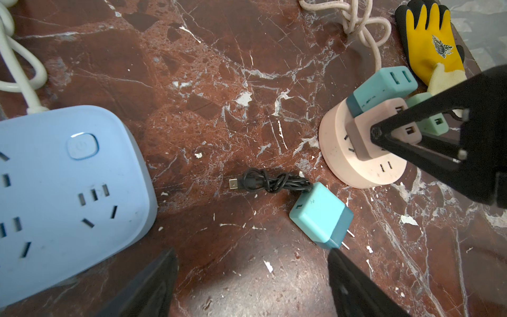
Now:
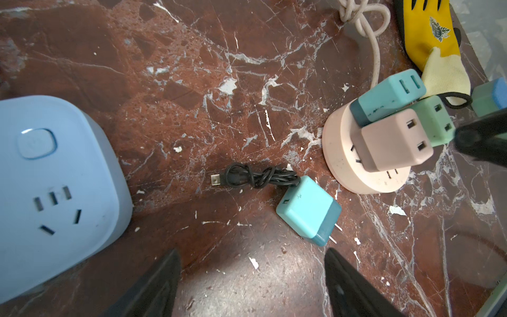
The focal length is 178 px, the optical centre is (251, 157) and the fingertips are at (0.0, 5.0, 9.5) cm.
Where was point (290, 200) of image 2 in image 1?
[304, 205]
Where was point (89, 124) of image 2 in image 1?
[125, 130]
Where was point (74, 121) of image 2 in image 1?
[114, 127]
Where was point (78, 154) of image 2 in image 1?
[116, 156]
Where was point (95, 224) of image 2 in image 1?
[129, 219]
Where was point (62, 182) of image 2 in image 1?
[102, 181]
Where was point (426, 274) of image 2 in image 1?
[442, 287]
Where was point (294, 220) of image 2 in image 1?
[307, 225]
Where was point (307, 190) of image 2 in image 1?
[320, 196]
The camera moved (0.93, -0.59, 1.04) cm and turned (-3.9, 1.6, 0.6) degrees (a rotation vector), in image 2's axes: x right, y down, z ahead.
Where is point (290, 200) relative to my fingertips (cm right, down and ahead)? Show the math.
Same point in image 1: (304, 205)
Lens distortion: small
Corrected for the turn = (304, 205) rotated by (3.9, -1.6, -0.6) degrees = (298, 191)
Parallax in y = 191 - 200 = -9 px, too small to triangulate
Estimated depth ~ 15.3 cm
Right of the camera ~ 3.4 cm
Down from the camera ~ 3.4 cm
Offset = (right, down, depth) - fingertips = (3.4, 3.4, 15.3) - (0.0, 5.0, 9.5) = (3.4, -1.6, 5.8) cm
Between the fingers? no
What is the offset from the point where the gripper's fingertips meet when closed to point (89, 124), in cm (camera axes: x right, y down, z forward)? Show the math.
Same point in image 1: (125, 130)
Lens distortion: small
Corrected for the turn = (125, 130) rotated by (3.9, -1.6, -0.6) degrees = (115, 118)
Parallax in x = 115 - 89 = 26 px
Pixels from centre = 115 - 251 = -136 px
Depth = (focal length * move right - pixels from centre * move ahead) / parallax = (178 * 0.93 - (-136) * 1.04) / 26 = (165.54 - (-141.44)) / 26 = 306.98 / 26 = 11.8 cm
Right of the camera = (x - centre x) * depth / focal length = (89 - 251) * 11.8 / 178 = -10.7 cm
Down from the camera = (y - centre y) * depth / focal length = (124 - 157) * 11.8 / 178 = -2.2 cm
Offset = (right, down, depth) - fingertips = (-10.7, -2.2, 11.8) - (0.0, 5.0, 9.5) = (-10.7, -7.2, 2.3) cm
Between the fingers? no
